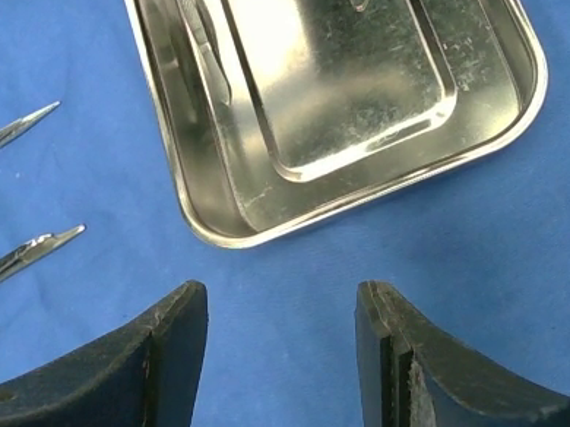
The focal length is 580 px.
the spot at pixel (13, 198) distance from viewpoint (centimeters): 35
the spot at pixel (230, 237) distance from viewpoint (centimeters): 25
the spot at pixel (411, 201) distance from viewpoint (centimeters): 26
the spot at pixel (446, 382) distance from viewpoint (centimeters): 8
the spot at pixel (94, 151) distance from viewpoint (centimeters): 33
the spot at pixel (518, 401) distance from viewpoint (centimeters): 7
